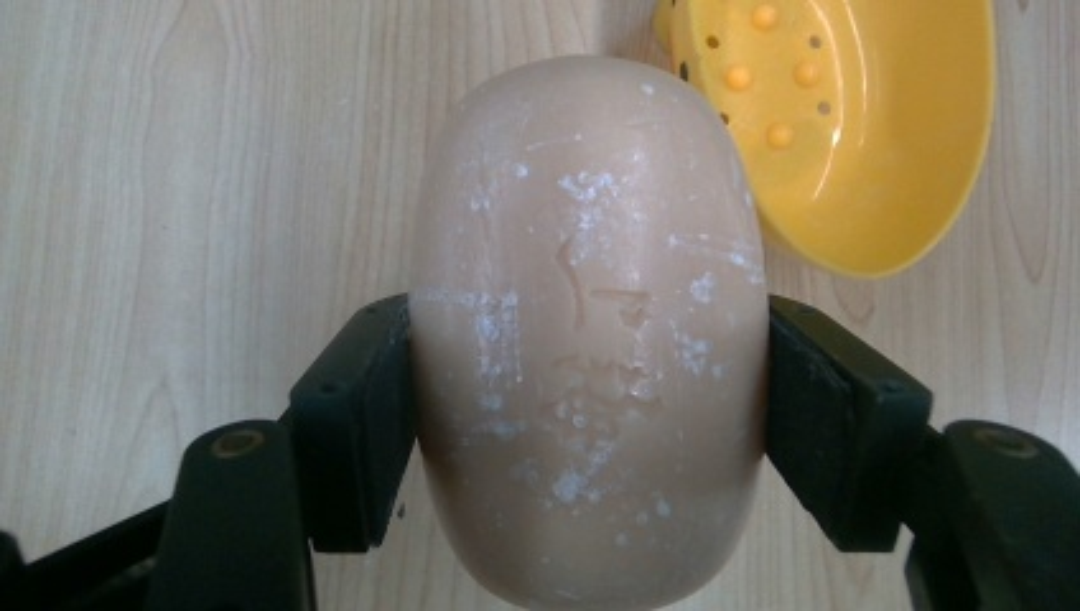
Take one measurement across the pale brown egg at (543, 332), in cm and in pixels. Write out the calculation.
True size ~ 5.2 cm
Opposite edges: (413, 332), (765, 332)
Size in pixels = 765 - 413 = 352 px
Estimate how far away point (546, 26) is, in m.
0.184
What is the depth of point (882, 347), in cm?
18.4
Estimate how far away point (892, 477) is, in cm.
6.8
